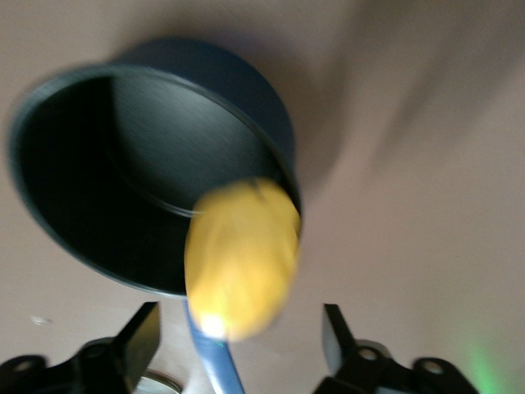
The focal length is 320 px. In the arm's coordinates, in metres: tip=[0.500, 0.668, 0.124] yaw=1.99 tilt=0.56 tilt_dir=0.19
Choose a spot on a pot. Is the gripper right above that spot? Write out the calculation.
Pot: pixel (107, 189)
Going straight down, the gripper lands at: (244, 308)
Gap right in the picture ≈ -0.128 m
Gap up in the picture ≈ -0.001 m
Picture right, in the arm's axes = (cos(yaw), sin(yaw)) = (cos(1.99), sin(1.99)) = (-0.407, 0.913)
Picture up, in the arm's axes = (-sin(yaw), cos(yaw)) = (-0.913, -0.407)
Move = gap right · picture right + gap up · picture up = -0.128 · (-0.407, 0.913) + (-0.001) · (-0.913, -0.407) = (0.053, -0.116) m
Goal = tip + move = (0.500, 0.668) + (0.053, -0.116) = (0.553, 0.552) m
Length of the move = √(0.053² + (-0.116)²) = 0.128 m
Lined up (within 0.02 m)? 0.128 ≥ 0.02, so no
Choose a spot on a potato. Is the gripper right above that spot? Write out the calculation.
Potato: pixel (242, 258)
Going straight down, the gripper lands at: (244, 308)
Gap right in the picture ≈ -0.004 m
Gap up in the picture ≈ 0.018 m
Picture right, in the arm's axes = (cos(yaw), sin(yaw)) = (cos(1.99), sin(1.99)) = (-0.407, 0.913)
Picture up, in the arm's axes = (-sin(yaw), cos(yaw)) = (-0.913, -0.407)
Move = gap right · picture right + gap up · picture up = -0.004 · (-0.407, 0.913) + 0.018 · (-0.913, -0.407) = (-0.015, -0.011) m
Goal = tip + move = (0.500, 0.668) + (-0.015, -0.011) = (0.485, 0.657) m
Length of the move = √((-0.015)² + (-0.011)²) = 0.019 m
Lined up (within 0.02 m)? 0.019 < 0.02, so yes
